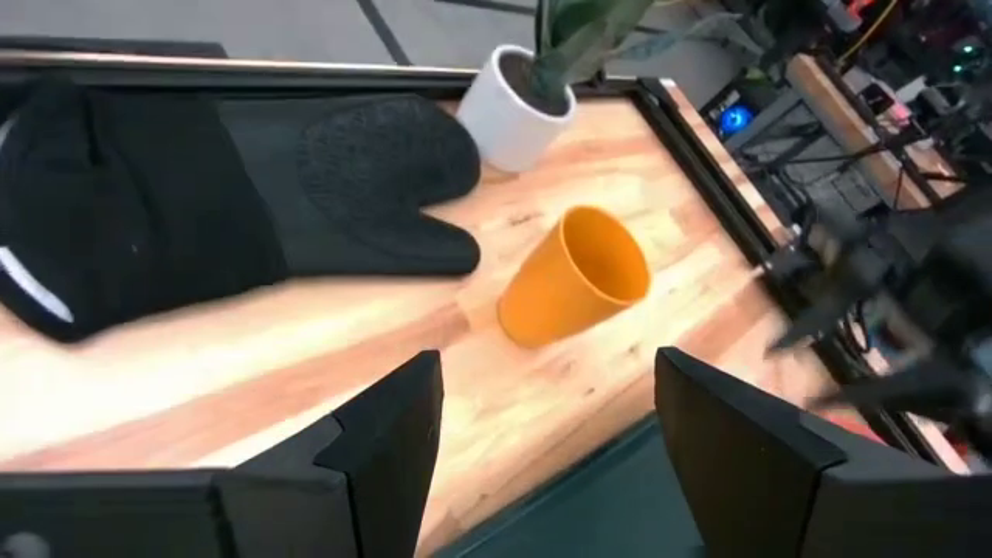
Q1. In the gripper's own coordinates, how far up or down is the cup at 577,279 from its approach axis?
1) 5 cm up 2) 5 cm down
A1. 2

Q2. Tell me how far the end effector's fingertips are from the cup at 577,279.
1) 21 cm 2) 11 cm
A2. 1

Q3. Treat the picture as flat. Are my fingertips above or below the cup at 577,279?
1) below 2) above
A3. 1

